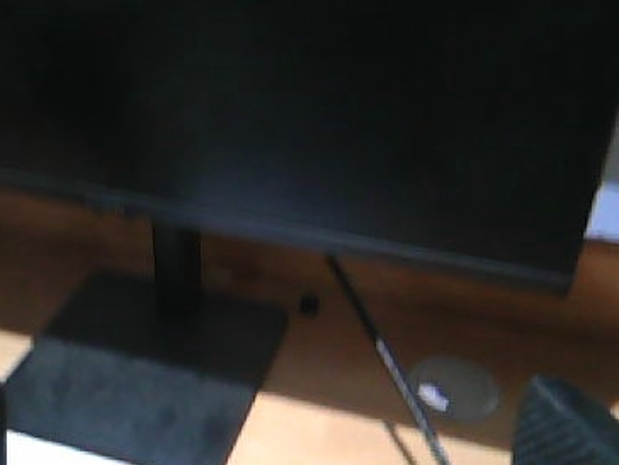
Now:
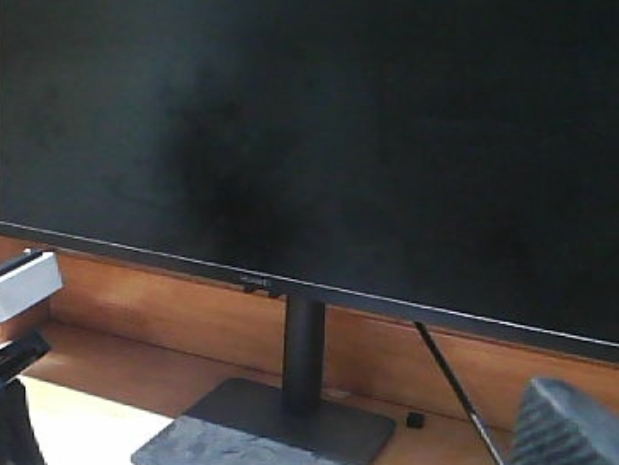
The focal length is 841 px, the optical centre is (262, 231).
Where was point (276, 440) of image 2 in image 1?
[153, 361]
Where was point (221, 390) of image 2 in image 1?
[84, 297]
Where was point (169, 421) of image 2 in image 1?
[25, 348]
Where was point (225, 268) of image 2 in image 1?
[64, 189]
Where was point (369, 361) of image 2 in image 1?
[254, 241]
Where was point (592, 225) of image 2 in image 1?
[531, 136]
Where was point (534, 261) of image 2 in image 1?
[456, 178]
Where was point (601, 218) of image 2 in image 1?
[542, 127]
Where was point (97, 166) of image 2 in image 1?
out of view
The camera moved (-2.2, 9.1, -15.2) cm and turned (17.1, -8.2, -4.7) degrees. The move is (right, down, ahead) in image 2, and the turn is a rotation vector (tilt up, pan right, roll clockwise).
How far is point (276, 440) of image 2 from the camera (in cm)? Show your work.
Same point in image 1: (153, 361)
Lens distortion: small
With the camera's turn undone = (153, 361) rotated by (-17.1, 8.2, 4.7) degrees = (248, 631)
Parallax in y = 631 - 440 = 191 px
Pixels from centre = 631 - 231 = 400 px
Depth = (focal length * move down - pixels from centre * move ahead) / parallax = (841 * 9.1 - 400 * (-15.2)) / 191 = (7653.1 - (-6080)) / 191 = 13733.1 / 191 = 71.9 cm
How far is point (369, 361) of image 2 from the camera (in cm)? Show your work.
Same point in image 1: (254, 241)
Lens distortion: small
With the camera's turn undone = (254, 241) rotated by (-17.1, 8.2, 4.7) degrees = (367, 507)
Parallax in y = 507 - 361 = 146 px
Pixels from centre = 507 - 231 = 276 px
Depth = (focal length * move down - pixels from centre * move ahead) / parallax = (841 * 9.1 - 276 * (-15.2)) / 146 = (7653.1 - (-4195.2)) / 146 = 11848.3 / 146 = 81.2 cm
